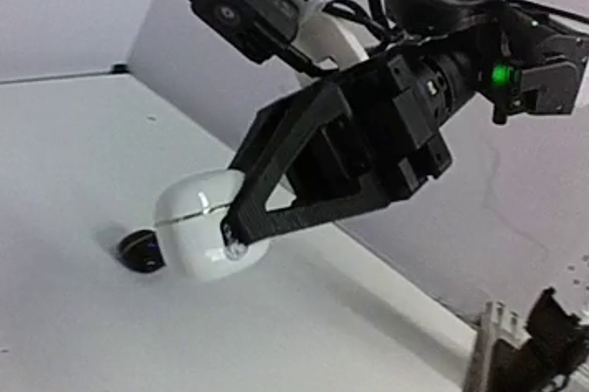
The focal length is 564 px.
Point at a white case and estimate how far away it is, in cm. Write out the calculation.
Position in the image: (195, 220)
Edge pixels: (188, 176), (226, 277)
Size in the image = √((226 − 188)² + (277 − 176)²) = 108 px
Real size ≈ 4.5 cm
Depth = focal length × real size / size in the image = 564 × 4.5 / 108 = 23.5 cm
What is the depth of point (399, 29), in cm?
30.3
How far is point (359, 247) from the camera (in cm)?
79.0
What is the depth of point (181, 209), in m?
0.230
